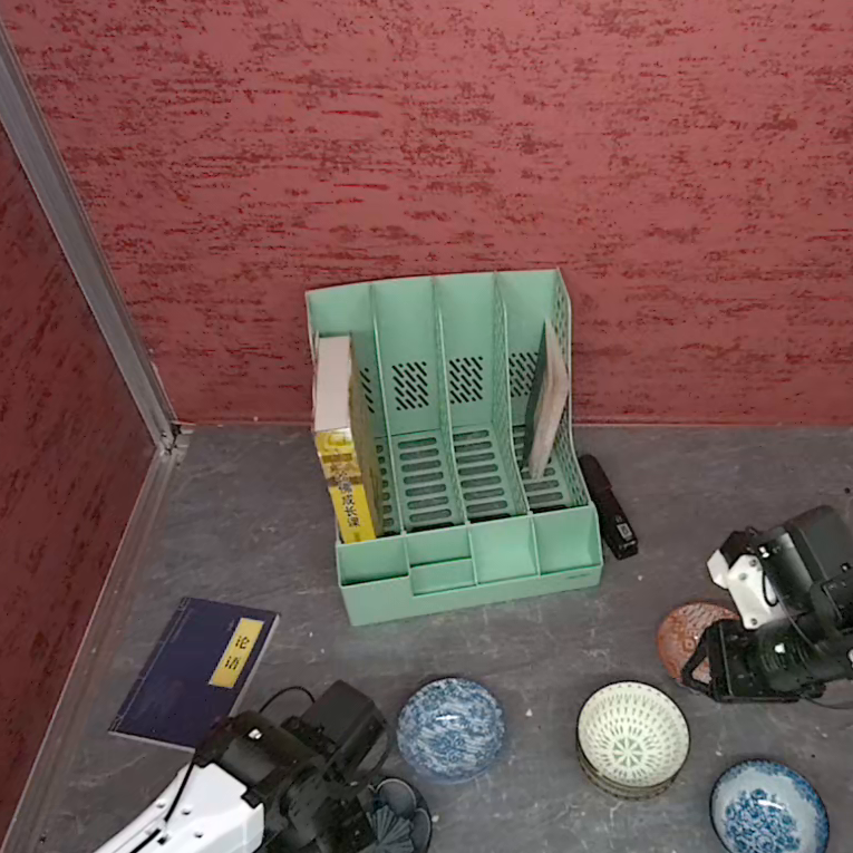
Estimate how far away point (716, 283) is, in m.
1.070
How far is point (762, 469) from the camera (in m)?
1.195
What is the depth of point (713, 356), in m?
1.175
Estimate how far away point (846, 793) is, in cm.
89.1
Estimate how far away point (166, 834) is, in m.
0.507
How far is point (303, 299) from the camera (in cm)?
99.8
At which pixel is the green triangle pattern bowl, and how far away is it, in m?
(632, 733), 0.884 m
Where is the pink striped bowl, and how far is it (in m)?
(656, 790), 0.821 m
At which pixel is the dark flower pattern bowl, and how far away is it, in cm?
(398, 813), 84.4 cm
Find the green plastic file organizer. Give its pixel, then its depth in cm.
(445, 368), 115.4 cm
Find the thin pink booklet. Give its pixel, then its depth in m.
(556, 375), 1.040 m
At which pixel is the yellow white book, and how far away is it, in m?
(332, 357), 0.933 m
